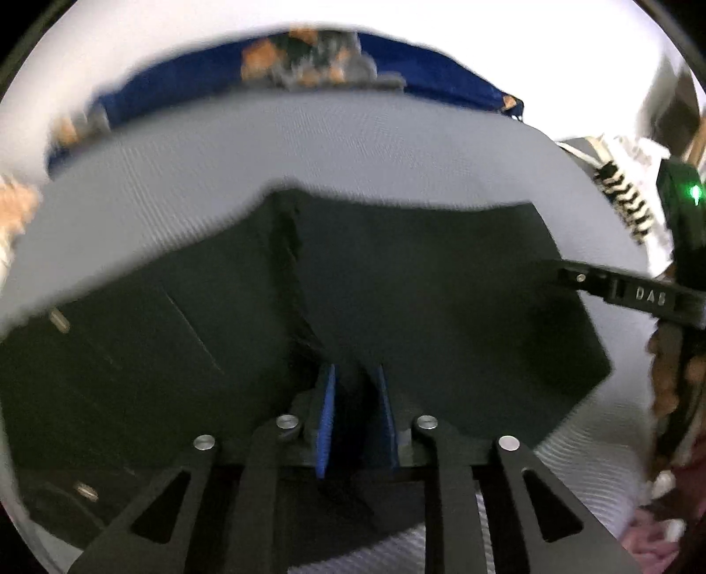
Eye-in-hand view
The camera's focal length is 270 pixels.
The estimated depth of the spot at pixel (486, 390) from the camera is 15 centimetres.
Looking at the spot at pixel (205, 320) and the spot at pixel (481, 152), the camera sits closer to the spot at pixel (205, 320).
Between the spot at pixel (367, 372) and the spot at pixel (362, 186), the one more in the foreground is the spot at pixel (367, 372).
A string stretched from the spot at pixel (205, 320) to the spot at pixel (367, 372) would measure 9 centimetres.
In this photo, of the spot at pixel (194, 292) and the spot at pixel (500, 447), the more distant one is the spot at pixel (194, 292).
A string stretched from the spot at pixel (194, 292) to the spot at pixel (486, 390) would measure 19 centimetres.
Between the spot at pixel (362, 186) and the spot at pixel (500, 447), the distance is 22 centimetres.
